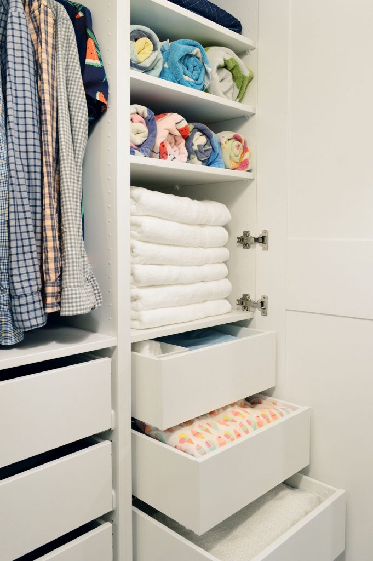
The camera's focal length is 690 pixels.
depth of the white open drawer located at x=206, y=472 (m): 1.67
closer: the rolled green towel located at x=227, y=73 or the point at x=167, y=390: point at x=167, y=390
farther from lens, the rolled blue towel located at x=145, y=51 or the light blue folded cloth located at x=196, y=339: light blue folded cloth
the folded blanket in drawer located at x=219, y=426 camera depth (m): 1.85
